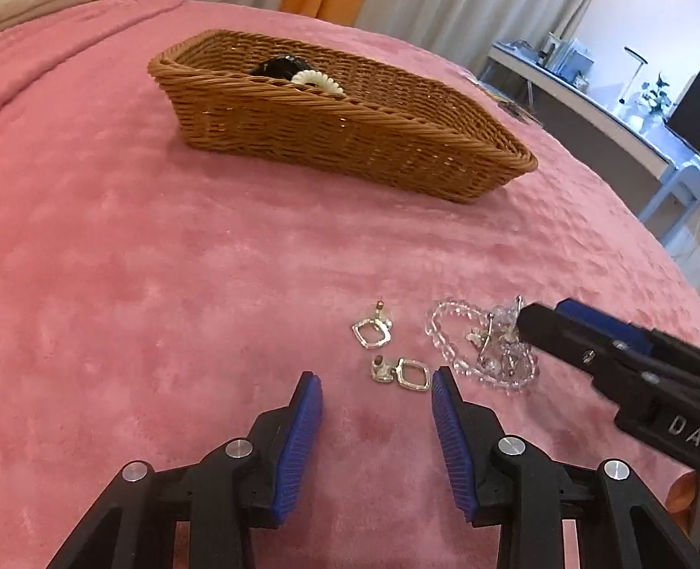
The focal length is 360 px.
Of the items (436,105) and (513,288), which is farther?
(436,105)

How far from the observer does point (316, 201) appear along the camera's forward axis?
0.212 meters

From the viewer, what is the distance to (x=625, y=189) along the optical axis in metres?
1.252

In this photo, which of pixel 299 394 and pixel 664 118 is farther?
pixel 664 118

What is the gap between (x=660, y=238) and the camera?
1.264 metres

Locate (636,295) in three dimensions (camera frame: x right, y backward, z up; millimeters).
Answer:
(302, -291, -10)

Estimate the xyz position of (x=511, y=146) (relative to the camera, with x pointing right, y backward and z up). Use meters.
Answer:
(0.135, -0.266, 0.119)

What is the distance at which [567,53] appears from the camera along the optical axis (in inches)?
60.89

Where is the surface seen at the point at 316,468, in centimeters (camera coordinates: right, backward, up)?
(-1.2, -10.7, -6.0)

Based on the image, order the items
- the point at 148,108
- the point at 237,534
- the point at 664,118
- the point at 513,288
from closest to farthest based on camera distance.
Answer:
the point at 237,534, the point at 513,288, the point at 148,108, the point at 664,118

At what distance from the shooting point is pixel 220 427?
10.6 centimetres

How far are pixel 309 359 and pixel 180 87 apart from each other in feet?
0.542

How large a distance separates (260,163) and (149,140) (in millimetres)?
84

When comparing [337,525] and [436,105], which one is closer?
[337,525]

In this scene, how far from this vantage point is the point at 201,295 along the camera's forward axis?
0.140 metres

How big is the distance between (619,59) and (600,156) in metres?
0.773

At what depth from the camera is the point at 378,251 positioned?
0.196 m

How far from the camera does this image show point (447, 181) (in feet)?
0.830

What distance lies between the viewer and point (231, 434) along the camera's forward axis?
4.18 inches

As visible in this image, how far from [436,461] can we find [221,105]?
0.698 ft

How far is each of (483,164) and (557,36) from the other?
2.449m

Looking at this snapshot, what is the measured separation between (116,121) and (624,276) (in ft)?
1.668

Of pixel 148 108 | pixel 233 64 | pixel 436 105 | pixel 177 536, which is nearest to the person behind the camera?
pixel 177 536
